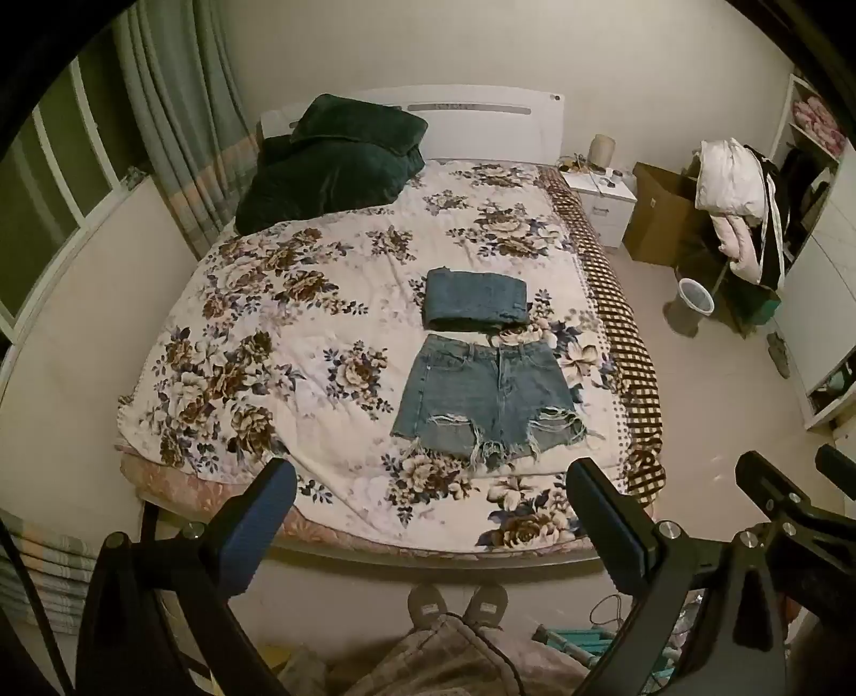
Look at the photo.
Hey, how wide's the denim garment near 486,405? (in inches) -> 17.2 in
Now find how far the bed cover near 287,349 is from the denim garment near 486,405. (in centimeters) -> 59.0 cm
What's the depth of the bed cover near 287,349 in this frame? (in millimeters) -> 907 mm
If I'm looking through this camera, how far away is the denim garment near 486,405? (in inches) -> 31.3 in
